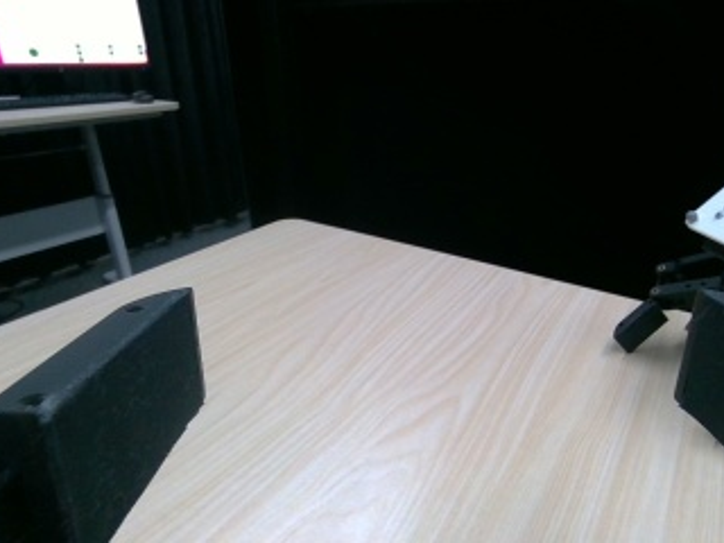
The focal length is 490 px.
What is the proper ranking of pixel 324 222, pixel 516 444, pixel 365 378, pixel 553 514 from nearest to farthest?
1. pixel 553 514
2. pixel 516 444
3. pixel 365 378
4. pixel 324 222

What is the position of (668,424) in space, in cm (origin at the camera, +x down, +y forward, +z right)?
(9.6, 29.3, 19.2)

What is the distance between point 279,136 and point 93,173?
0.79m

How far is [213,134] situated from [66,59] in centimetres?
87.9

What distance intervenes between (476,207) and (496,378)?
112.7 centimetres

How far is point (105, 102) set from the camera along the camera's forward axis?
5.577 ft

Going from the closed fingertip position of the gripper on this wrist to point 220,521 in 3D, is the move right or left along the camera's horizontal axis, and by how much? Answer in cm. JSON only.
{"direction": "left", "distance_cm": 8.8}

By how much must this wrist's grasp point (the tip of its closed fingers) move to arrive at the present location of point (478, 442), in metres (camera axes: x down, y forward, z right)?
(0.094, 0.175, 0.052)

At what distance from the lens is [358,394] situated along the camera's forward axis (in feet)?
1.09

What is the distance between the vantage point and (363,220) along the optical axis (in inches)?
70.57

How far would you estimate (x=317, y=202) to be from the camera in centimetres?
178.6

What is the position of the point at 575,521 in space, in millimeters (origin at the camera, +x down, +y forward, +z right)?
(125, 237, 107)

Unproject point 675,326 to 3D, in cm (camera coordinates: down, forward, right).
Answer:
(4.6, 39.1, 26.2)

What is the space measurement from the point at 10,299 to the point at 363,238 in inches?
79.70

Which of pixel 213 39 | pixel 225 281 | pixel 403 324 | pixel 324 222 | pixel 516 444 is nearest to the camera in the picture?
pixel 516 444

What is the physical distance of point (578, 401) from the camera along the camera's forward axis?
1.039 feet

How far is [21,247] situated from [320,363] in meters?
1.88

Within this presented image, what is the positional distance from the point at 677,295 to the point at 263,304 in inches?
13.31

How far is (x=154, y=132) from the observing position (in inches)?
92.86

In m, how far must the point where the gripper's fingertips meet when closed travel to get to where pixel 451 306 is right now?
0.33

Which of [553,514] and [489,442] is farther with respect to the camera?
[489,442]

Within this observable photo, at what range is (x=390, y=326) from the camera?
0.41m

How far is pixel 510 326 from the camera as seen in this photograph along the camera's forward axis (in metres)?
0.40

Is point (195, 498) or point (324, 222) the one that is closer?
point (195, 498)

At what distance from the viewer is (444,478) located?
26.5 cm

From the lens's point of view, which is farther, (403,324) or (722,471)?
(403,324)

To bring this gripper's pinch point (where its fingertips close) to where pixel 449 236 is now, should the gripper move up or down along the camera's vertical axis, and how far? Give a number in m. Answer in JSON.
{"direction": "up", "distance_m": 0.117}
